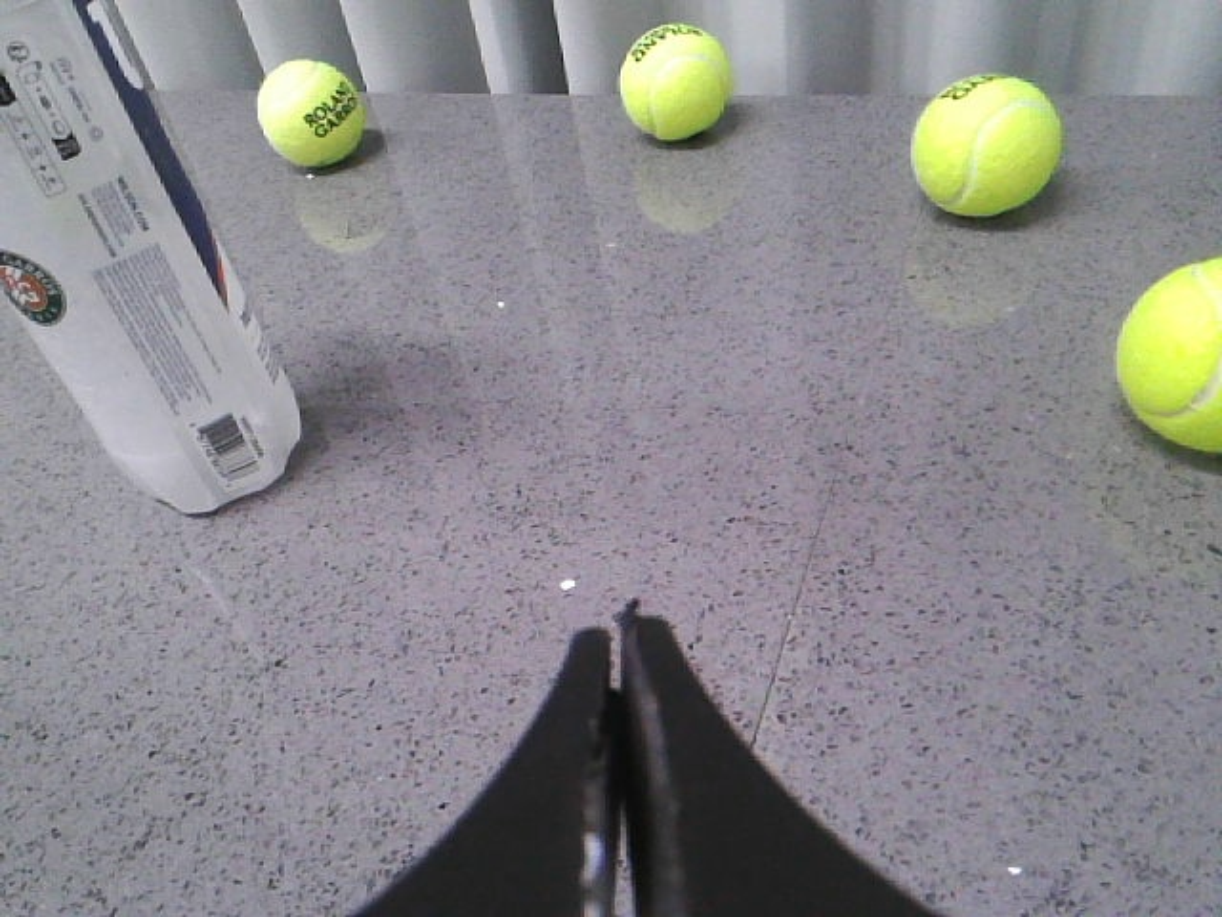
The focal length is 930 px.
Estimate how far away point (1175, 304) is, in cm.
30.9
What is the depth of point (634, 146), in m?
0.593
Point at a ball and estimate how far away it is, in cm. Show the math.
Pixel: (986, 138)
Opposite edges: (986, 75), (986, 216)
Size in the image = 216 - 75 = 141 px
Real size ≈ 6.3 cm
Depth = focal length * real size / size in the image = 930 * 6.3 / 141 = 41.6 cm
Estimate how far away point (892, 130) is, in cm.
54.6
